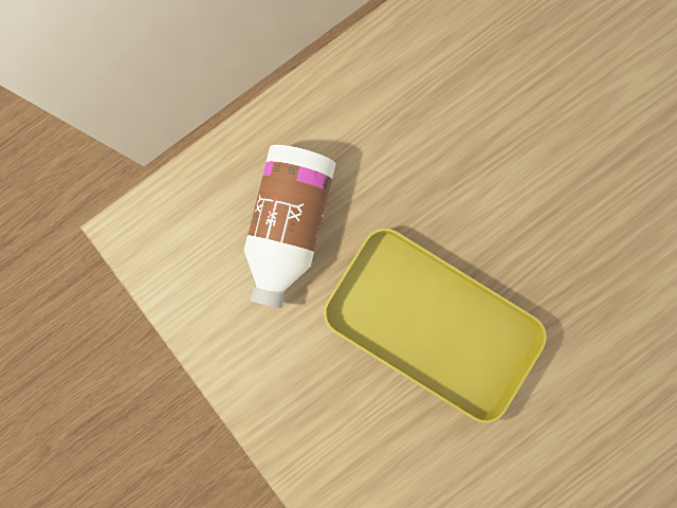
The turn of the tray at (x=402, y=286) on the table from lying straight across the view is 32 degrees.
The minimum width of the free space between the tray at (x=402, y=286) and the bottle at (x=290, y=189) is 1.2 in.
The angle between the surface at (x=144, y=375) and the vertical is 90 degrees.
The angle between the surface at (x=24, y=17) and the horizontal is 90 degrees.
